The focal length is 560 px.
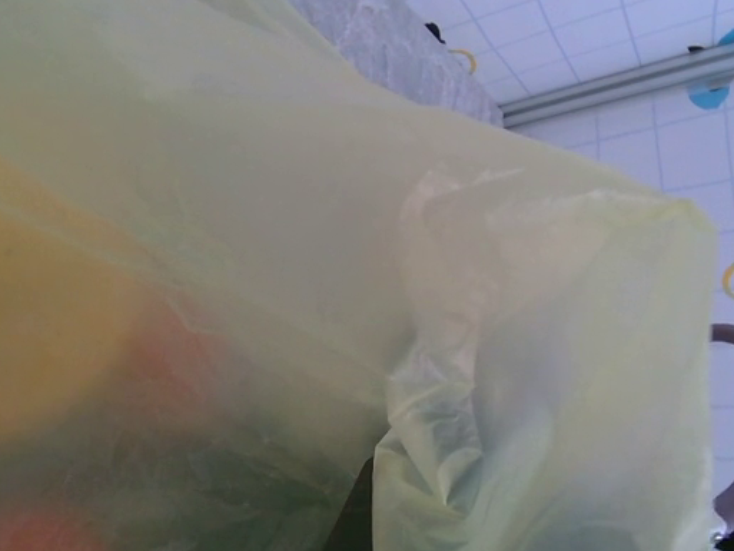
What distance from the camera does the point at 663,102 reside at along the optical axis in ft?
2.489

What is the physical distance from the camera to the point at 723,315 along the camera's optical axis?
2.272 ft

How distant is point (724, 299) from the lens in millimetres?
694

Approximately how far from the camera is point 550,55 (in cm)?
72.0

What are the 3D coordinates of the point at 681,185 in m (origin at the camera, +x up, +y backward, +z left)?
(0.121, -0.736, -0.422)

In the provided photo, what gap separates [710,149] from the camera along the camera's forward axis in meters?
0.722

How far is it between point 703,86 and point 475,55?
313 millimetres

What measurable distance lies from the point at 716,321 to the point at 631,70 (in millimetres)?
354

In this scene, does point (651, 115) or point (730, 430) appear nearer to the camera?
point (730, 430)

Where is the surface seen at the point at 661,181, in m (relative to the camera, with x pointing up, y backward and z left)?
(0.128, -0.750, -0.401)

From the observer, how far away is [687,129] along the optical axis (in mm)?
739

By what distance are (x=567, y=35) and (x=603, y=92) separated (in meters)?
0.137

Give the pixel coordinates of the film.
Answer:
[502,375]

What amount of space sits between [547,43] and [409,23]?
0.221 metres

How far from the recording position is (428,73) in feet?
1.951

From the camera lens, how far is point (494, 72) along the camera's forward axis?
2.487 ft
